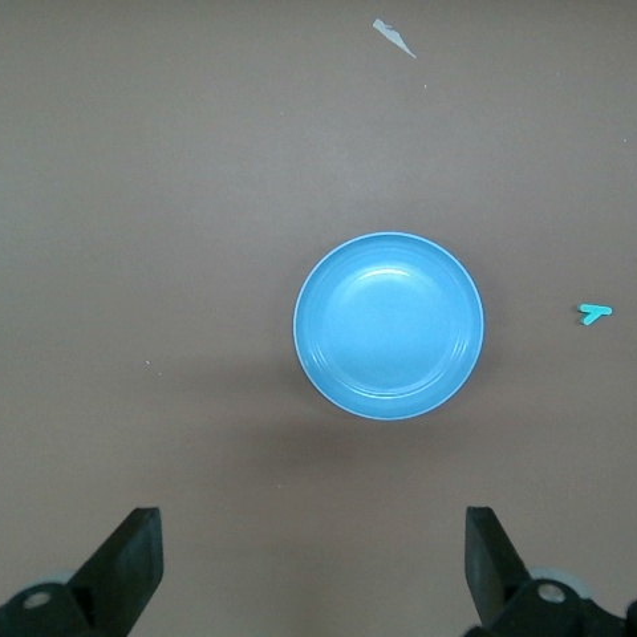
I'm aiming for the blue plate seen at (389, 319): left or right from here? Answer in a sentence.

With respect to the fingers, the blue plate seen at (389, 319) is located on the right.

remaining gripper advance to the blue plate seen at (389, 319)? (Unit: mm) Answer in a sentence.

For the fingertips to be even with the blue plate seen at (389, 319), the arm must advance 392 mm.

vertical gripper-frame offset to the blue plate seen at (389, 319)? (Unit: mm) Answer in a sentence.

From the hand camera's perspective, the blue plate seen at (389, 319) is offset from the gripper centerline by 34 mm up.

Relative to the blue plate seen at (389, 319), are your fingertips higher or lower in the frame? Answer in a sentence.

The fingertips are lower in the frame.

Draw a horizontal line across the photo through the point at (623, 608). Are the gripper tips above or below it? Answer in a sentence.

The gripper tips appear above the point at (623, 608) in the photo.

